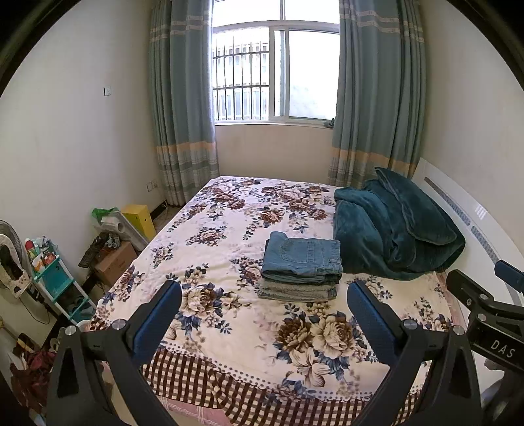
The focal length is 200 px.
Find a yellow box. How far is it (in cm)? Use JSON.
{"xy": [137, 215], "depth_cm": 148.2}
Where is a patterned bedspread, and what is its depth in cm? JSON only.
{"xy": [266, 361], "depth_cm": 54.5}
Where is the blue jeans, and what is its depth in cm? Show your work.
Pixel: (299, 261)
Edge pixels: (264, 254), (341, 266)
Size in pixels = sqrt((341 - 264)^2 + (266 - 254)^2) = 78 px
Actual size ≈ 28.8 cm
Depth = focal length * actual size / size in pixels = 200 * 28.8 / 78 = 73.8 cm
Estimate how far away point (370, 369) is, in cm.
48.4
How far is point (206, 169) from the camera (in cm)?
191.5
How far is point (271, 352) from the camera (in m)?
0.571
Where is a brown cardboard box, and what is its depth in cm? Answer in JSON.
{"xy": [113, 265], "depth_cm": 117.1}
